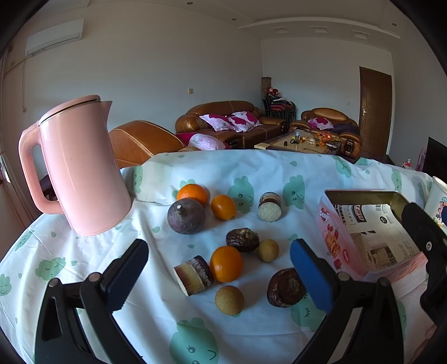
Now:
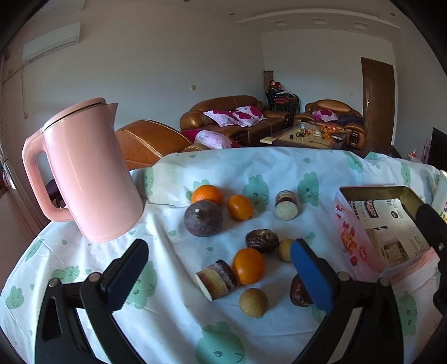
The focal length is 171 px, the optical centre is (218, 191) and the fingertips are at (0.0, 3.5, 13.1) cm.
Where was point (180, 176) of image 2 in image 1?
[168, 176]
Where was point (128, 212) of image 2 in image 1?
[116, 209]
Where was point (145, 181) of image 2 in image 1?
[135, 179]
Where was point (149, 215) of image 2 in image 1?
[136, 211]
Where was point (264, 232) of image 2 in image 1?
[243, 231]
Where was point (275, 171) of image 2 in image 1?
[261, 173]
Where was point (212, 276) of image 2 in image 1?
[189, 271]
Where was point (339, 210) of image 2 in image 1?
[323, 213]
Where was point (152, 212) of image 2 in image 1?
[138, 209]
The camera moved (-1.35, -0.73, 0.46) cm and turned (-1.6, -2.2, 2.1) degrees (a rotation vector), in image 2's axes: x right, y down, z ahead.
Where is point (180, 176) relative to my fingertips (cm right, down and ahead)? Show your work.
Match in image 1: (168, 176)
Lens distortion: small
Without the rotation = (168, 176) rotated by (1.6, 2.2, -2.1) degrees = (174, 173)
Disparity in x = 174 - 180 = -6 px, too small to triangulate
Estimated depth ~ 30.3 cm
Right of the camera ~ -6.9 cm
Down from the camera ~ -2.7 cm
From the fingertips = (right, down, depth) - fingertips = (-6.9, -2.7, 30.3) - (0.0, 3.5, 13.1) = (-6.9, -6.2, 17.2) cm
Between the fingers? no
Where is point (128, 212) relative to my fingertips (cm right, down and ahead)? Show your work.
Match in image 1: (116, 209)
Lens distortion: too large to triangulate
Estimated depth ~ 25.7 cm
Right of the camera ~ -15.1 cm
Down from the camera ~ 3.6 cm
From the fingertips = (right, down, depth) - fingertips = (-15.1, 3.6, 25.7) - (0.0, 3.5, 13.1) = (-15.1, 0.1, 12.6) cm
Between the fingers? no
